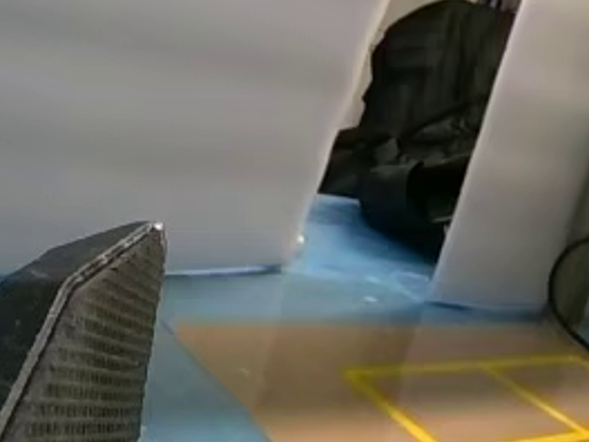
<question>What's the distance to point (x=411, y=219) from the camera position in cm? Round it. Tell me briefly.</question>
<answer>Looks like 99cm.</answer>
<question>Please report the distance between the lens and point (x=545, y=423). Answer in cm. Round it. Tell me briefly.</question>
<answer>67cm, roughly.</answer>
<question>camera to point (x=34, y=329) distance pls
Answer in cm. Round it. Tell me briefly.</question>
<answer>Looks like 7cm.</answer>
